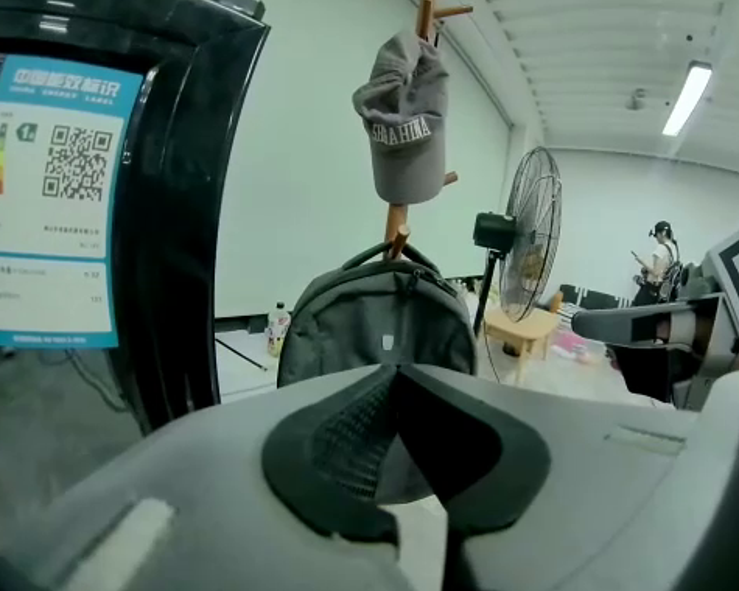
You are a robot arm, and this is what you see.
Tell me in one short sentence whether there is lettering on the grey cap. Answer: Yes, the grey cap has white lettering on it.
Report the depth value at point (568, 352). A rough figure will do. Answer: 199 centimetres
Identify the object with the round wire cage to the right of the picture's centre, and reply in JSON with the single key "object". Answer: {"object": "fan"}
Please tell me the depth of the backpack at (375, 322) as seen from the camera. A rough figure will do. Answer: 35 centimetres
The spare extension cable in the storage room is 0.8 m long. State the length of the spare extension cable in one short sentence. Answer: The spare extension cable is 0.8 m long.
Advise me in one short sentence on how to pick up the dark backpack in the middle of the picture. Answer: Grip it by the loop handle at the top and lift it clear of the wooden peg.
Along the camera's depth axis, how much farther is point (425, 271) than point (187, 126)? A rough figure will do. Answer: 27 centimetres
